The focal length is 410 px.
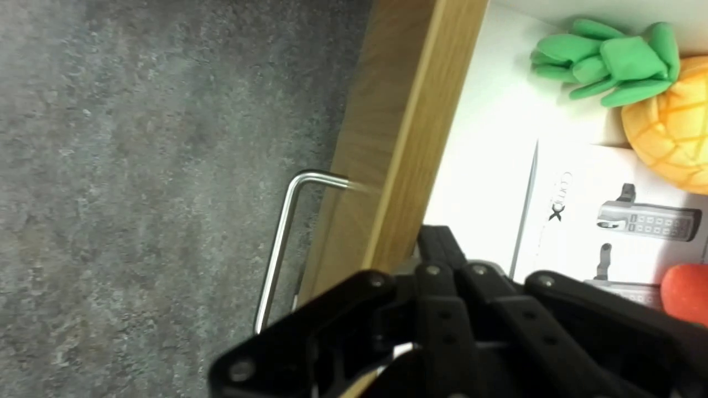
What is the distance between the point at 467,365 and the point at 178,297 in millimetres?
1032

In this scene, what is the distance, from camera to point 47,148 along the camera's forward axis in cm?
87.5

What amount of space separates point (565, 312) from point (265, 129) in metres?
0.88

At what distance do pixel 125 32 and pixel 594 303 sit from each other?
1000 millimetres

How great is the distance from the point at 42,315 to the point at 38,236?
194 mm

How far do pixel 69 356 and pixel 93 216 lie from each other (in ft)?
1.17

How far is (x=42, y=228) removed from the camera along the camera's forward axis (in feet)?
2.97

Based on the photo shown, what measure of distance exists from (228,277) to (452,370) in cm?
98.5

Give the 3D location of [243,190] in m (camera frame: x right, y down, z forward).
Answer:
(-0.263, -0.020, 0.954)

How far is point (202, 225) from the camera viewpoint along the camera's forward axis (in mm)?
957

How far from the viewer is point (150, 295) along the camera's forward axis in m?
0.97

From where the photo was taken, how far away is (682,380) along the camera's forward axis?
9.0cm

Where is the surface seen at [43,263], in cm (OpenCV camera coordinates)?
(-70.7, 14.7, 92.2)

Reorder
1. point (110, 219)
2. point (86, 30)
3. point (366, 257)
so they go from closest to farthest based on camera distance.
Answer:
point (366, 257) → point (86, 30) → point (110, 219)

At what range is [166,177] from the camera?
92.3 cm

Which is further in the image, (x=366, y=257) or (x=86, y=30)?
(x=86, y=30)

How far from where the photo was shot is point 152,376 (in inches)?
40.12

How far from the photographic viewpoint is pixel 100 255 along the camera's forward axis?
937mm

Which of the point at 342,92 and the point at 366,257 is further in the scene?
the point at 342,92

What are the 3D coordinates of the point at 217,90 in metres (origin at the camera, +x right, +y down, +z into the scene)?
(-0.308, -0.243, 0.902)

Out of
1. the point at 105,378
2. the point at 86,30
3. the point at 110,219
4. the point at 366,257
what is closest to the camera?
the point at 366,257

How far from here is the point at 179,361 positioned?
40.18 inches

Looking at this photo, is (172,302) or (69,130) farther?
(172,302)
